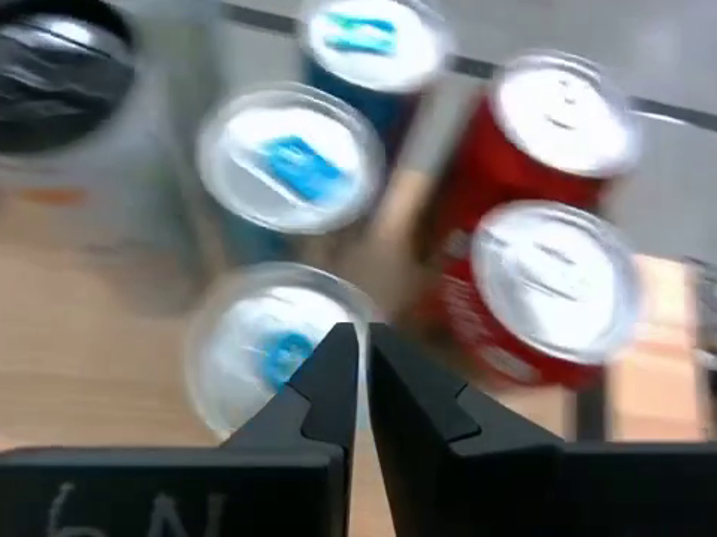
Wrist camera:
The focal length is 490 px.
Query: between the surface at (x=29, y=55) and the surface at (x=417, y=501) which is further from camera
Result: the surface at (x=29, y=55)
Query: Okay, the surface at (x=707, y=123) versus the surface at (x=254, y=484): which one's closer to the camera?
Result: the surface at (x=254, y=484)
Query: How distant is the surface at (x=254, y=484) from the surface at (x=29, y=55)?
Result: 13.9 centimetres
Query: Depth estimate for the surface at (x=513, y=390), please.
Result: 16.9 centimetres
